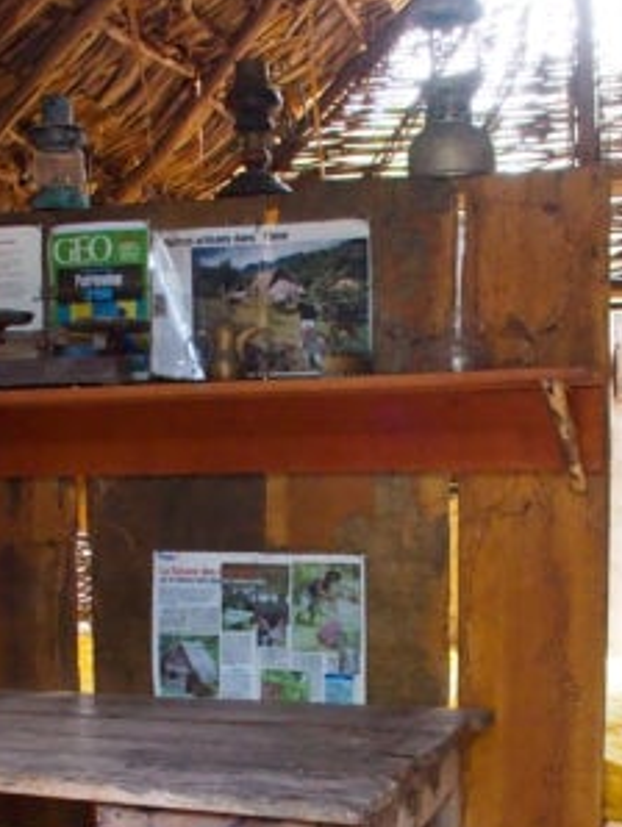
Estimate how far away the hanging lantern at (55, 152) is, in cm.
287.5
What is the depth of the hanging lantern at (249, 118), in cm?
289.8
